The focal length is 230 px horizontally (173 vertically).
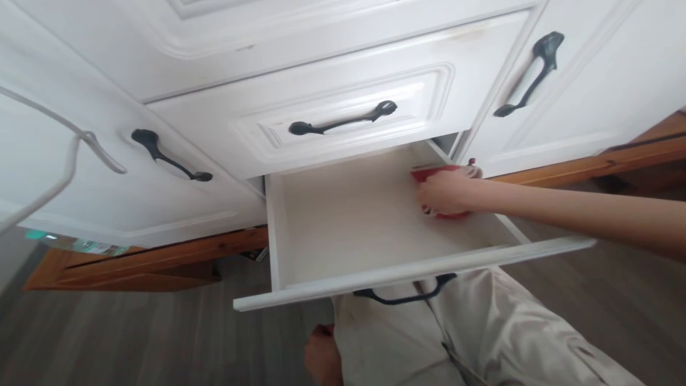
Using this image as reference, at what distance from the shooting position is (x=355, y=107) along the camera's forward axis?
263 mm

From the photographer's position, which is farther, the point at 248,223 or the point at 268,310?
the point at 268,310

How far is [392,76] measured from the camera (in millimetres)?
234

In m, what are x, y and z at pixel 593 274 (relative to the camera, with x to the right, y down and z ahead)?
(0.834, 0.348, 0.945)

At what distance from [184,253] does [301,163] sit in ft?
1.74

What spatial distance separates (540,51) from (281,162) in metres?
0.36

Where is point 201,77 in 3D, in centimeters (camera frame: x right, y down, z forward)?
(-13.2, -14.2, 17.8)

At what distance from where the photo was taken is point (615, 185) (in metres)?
1.16

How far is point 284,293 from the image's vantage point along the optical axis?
28.1 centimetres

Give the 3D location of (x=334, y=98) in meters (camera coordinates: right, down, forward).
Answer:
(-0.009, -0.147, 0.245)

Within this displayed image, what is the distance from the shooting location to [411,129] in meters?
0.34

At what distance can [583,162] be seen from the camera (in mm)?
644

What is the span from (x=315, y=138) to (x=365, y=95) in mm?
100

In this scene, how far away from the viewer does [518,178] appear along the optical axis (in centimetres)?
62.5

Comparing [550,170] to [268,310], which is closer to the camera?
[550,170]

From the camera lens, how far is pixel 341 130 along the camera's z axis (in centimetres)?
26.5

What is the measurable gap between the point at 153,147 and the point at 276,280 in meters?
0.29

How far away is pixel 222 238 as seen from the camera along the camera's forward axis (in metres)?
0.64

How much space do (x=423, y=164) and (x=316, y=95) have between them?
34.1 centimetres

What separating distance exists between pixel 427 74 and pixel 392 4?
10.7 centimetres
